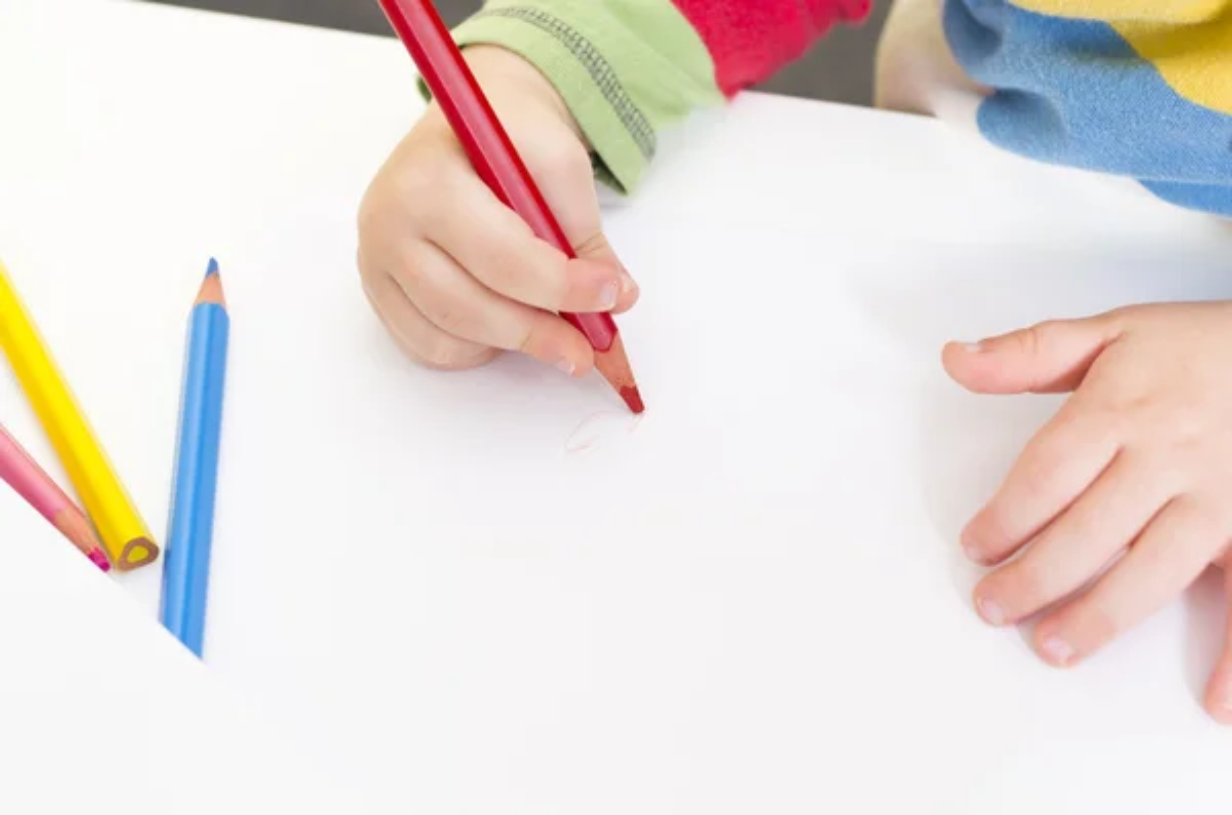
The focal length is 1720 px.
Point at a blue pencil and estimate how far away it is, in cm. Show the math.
Pixel: (198, 469)
Edge pixels: (181, 641), (214, 263)
Span in pixels = √((214 − 181)² + (641 − 263)²) = 379 px
Physical span ≈ 9.2 cm
Depth = focal length × physical span / span in pixels = 1720 × 9.2 / 379 = 41.8 cm
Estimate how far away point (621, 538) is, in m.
0.416
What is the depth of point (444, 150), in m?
0.432
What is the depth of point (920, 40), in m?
0.580
